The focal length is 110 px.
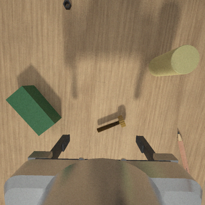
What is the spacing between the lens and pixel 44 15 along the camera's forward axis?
168 millimetres

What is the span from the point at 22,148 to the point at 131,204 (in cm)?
23.6

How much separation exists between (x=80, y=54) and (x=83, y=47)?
0.036 feet

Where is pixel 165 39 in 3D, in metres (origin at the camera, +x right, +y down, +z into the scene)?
(0.096, -0.095, 0.173)

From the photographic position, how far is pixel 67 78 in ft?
0.606

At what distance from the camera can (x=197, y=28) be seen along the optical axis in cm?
16.9

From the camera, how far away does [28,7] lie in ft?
0.544

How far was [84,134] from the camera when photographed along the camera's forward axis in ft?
0.665

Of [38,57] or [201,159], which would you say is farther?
[201,159]

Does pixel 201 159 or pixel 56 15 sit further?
pixel 201 159

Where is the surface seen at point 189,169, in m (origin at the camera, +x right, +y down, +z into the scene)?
(0.163, 0.125, 0.214)

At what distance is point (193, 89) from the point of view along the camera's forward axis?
0.186 metres

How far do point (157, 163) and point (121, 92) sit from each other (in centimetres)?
12.1

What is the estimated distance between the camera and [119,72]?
18.2 centimetres

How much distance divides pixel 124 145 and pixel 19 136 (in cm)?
18.8

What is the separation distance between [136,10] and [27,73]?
0.192 m

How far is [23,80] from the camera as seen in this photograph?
0.186m

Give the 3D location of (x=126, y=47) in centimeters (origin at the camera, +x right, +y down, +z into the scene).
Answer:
(3.8, -8.4, 17.5)

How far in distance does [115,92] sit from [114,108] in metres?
0.028

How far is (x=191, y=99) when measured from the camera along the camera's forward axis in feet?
0.621
